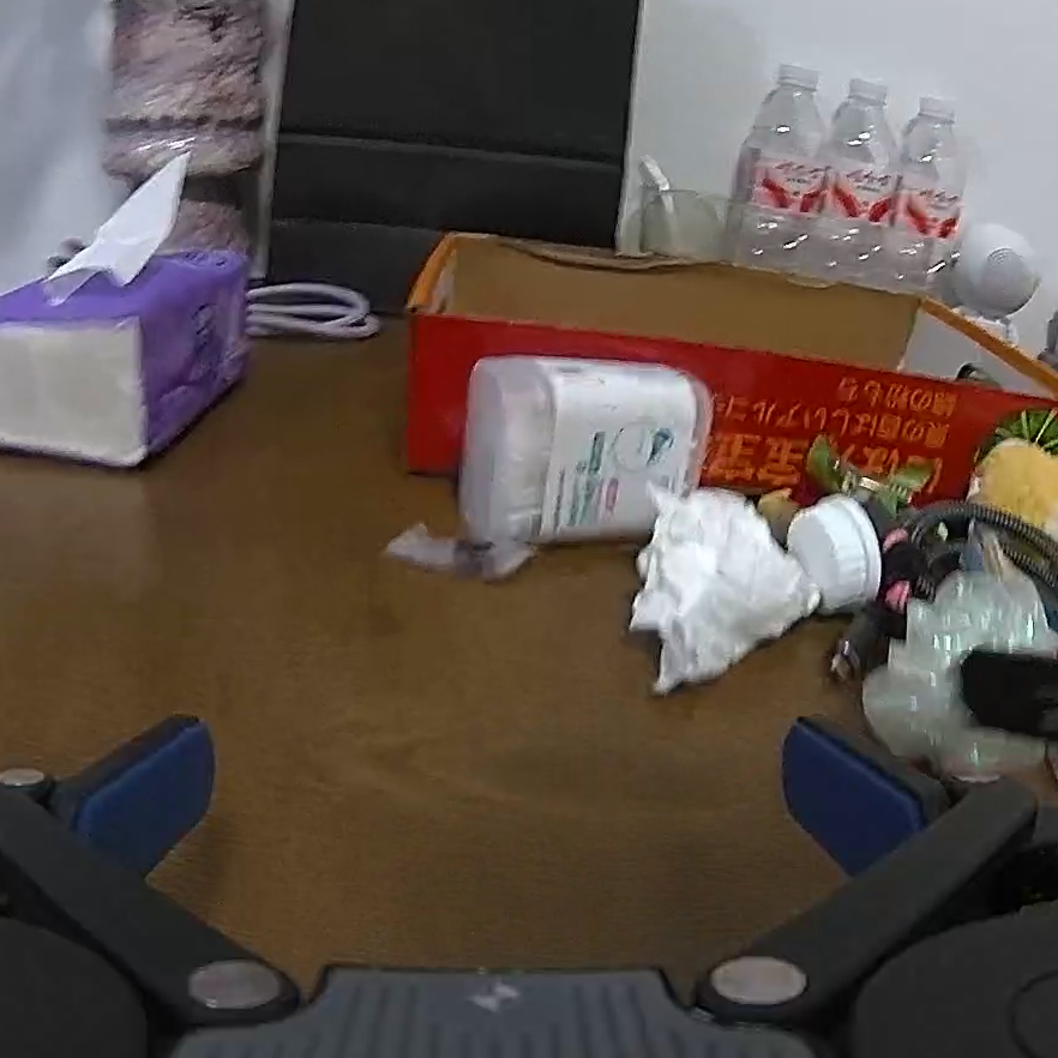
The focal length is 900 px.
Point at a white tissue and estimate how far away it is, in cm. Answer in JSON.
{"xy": [720, 589], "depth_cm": 27.0}
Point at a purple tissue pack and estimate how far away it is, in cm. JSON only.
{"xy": [107, 372], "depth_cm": 34.5}
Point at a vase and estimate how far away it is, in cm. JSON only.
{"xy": [187, 53], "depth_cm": 57.1}
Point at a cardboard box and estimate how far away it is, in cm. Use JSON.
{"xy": [879, 372], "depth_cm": 35.6}
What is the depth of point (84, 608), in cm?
26.9
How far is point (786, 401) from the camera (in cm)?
36.3
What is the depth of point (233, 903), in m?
0.176
